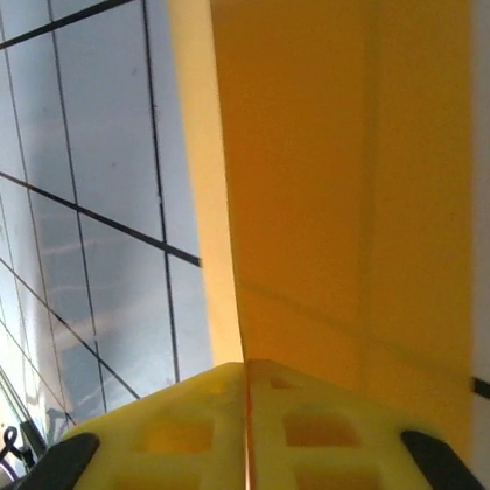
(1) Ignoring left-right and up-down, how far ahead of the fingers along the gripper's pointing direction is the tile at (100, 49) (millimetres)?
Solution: Roughly 148 millimetres.
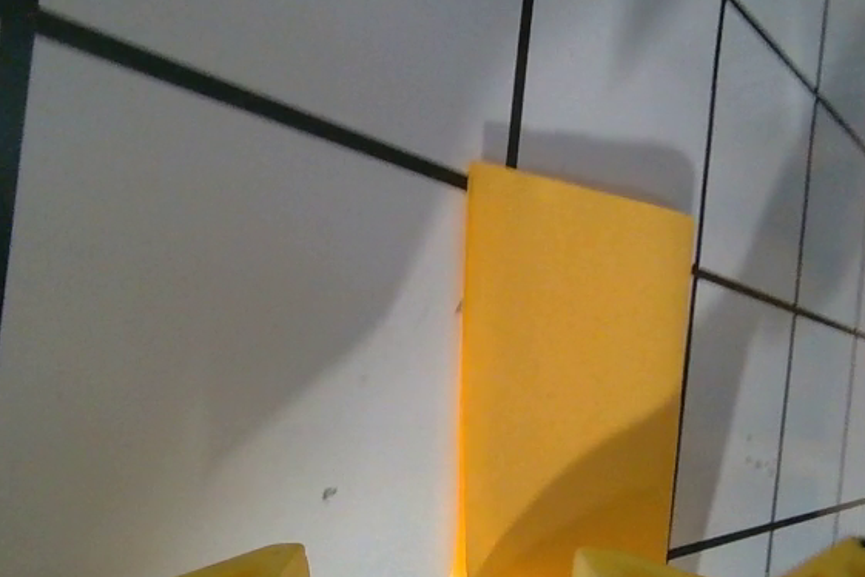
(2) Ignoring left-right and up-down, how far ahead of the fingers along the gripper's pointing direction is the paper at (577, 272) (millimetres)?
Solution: Roughly 85 millimetres.
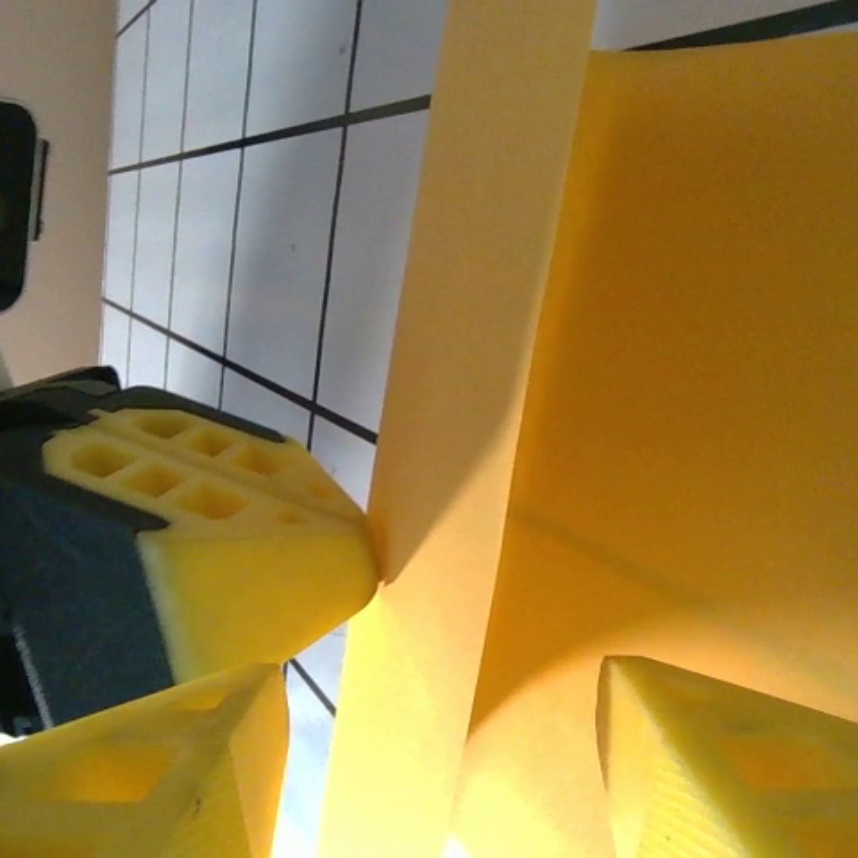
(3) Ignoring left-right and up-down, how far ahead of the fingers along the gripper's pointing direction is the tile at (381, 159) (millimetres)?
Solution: Roughly 168 millimetres.
